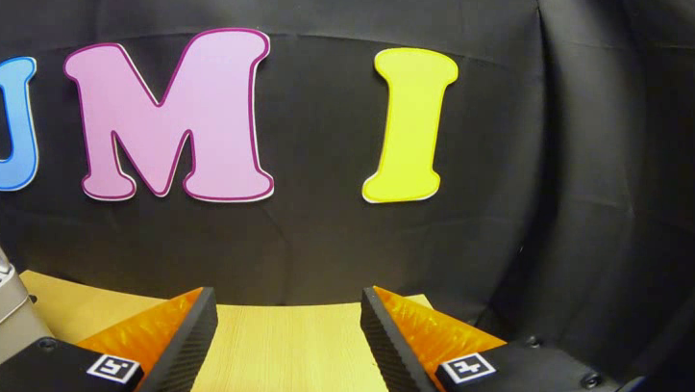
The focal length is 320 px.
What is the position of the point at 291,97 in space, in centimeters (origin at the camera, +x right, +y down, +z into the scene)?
(-8.3, -17.3, 44.9)

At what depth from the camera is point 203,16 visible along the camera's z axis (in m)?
0.35

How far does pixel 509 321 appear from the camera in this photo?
734 millimetres

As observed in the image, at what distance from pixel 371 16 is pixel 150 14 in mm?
364

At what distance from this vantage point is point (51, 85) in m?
0.30

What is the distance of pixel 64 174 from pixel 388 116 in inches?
24.21

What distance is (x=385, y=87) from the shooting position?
486 mm

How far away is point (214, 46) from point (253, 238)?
1.275 feet

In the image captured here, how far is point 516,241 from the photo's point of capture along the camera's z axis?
0.75 meters

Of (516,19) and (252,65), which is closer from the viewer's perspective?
(252,65)

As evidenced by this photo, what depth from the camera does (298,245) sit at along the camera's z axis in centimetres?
58.5

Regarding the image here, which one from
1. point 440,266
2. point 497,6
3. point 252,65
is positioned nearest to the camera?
point 252,65

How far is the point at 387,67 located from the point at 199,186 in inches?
15.42

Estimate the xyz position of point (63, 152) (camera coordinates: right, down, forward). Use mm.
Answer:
(-500, -74, 368)

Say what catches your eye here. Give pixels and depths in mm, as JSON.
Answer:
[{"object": "desk", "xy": [286, 388], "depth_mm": 446}]

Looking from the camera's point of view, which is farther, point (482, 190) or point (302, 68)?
point (482, 190)

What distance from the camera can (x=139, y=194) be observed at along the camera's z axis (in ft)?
1.47

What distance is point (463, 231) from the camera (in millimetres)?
678
